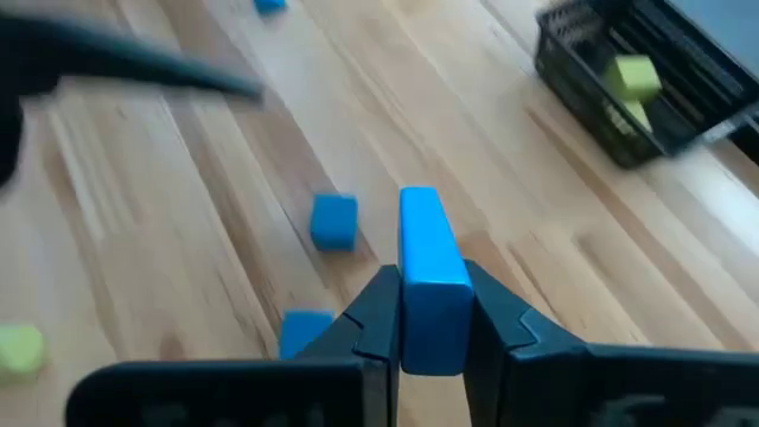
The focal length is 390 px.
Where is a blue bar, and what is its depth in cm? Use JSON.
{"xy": [439, 292], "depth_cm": 8.4}
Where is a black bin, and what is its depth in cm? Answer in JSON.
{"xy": [594, 30], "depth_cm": 35.7}
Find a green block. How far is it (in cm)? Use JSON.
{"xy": [631, 76], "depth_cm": 31.8}
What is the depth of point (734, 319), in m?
0.279
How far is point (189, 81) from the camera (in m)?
0.152
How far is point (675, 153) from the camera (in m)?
0.321
